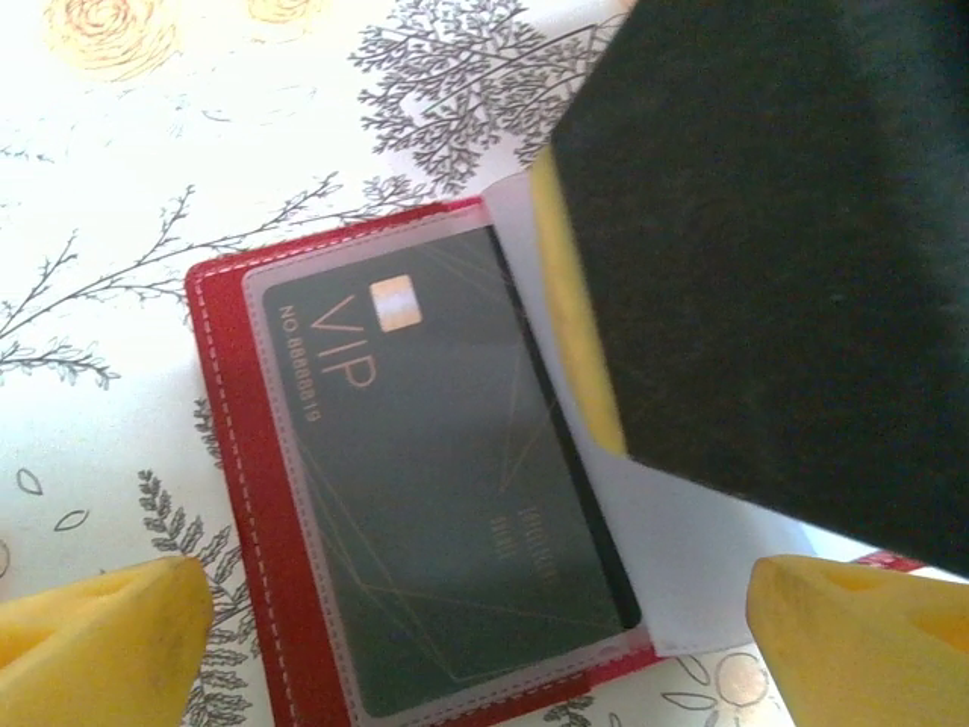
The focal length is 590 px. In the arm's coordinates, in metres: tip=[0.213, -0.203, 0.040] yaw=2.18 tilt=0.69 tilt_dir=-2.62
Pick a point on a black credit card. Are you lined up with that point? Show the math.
Black credit card: at (441, 502)
Going straight down, the gripper lands at: (493, 568)
Offset right in the picture ≈ -0.009 m
Offset up in the picture ≈ 0.013 m
Picture right, in the arm's axes = (cos(yaw), sin(yaw)) = (cos(2.18), sin(2.18)) = (-0.572, 0.820)
Picture up, in the arm's axes = (-sin(yaw), cos(yaw)) = (-0.820, -0.572)
Move = offset right × picture right + offset up × picture up = -0.009 × (-0.572, 0.820) + 0.013 × (-0.820, -0.572) = (-0.006, -0.015) m
Target = tip + move = (0.213, -0.203) + (-0.006, -0.015) = (0.207, -0.218) m
Length of the move = √((-0.006)² + (-0.015)²) = 0.016 m
Lined up (within 0.02 m)? 0.016 < 0.02, so yes
